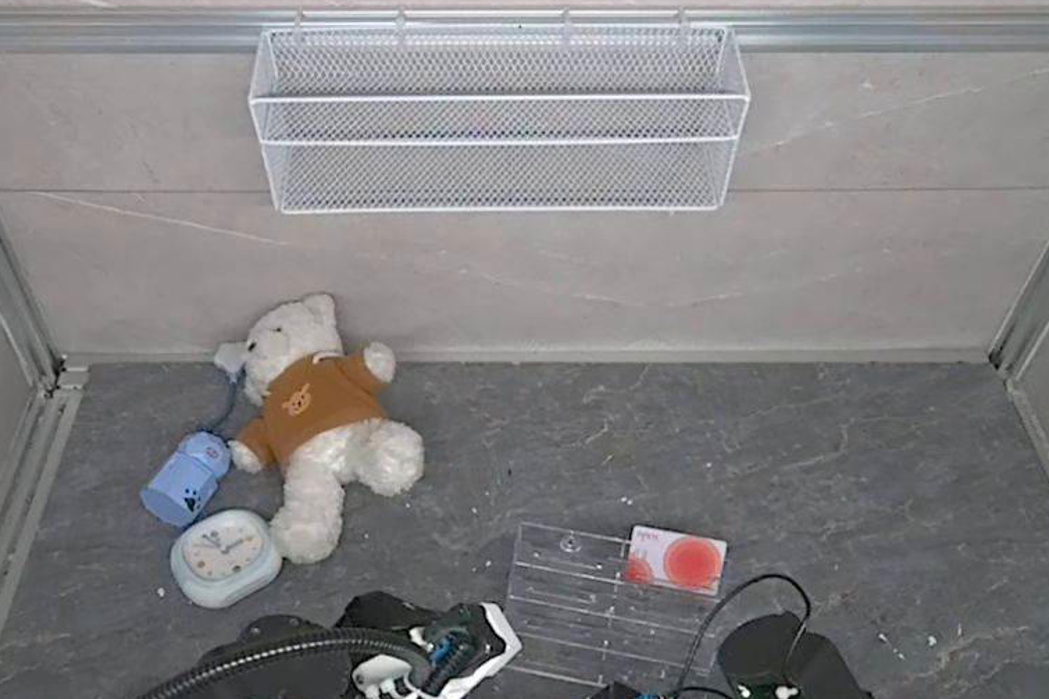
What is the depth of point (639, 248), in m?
1.15
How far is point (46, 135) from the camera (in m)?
1.03
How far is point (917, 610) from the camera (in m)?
1.02
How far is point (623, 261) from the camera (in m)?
1.16
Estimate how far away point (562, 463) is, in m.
1.14
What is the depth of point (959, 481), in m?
1.13
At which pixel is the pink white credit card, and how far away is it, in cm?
(655, 556), 94.1 cm
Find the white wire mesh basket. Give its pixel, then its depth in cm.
(413, 131), 90.2 cm
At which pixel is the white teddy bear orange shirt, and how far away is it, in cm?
(316, 424), 106.1 cm
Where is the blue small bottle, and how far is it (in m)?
(181, 489), 1.046 m
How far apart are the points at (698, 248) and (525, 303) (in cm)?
21.0
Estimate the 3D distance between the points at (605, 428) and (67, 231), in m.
0.64
